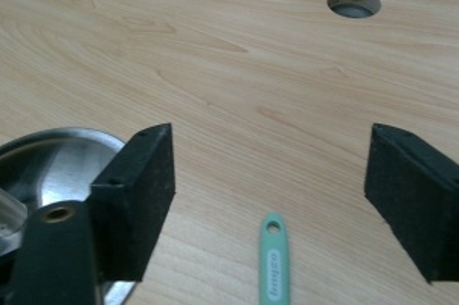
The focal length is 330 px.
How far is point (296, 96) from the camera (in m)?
0.244
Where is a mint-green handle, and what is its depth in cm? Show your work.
Location: (273, 243)
Endpoints: (259, 260), (288, 260)
Size in pixels = 288 - 259 = 29 px
True size: about 1.5 cm
Distance from the camera = focal length * true size / size in pixels = 330 * 1.5 / 29 = 17.1 cm
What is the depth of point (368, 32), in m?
0.285
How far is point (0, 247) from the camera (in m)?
0.181
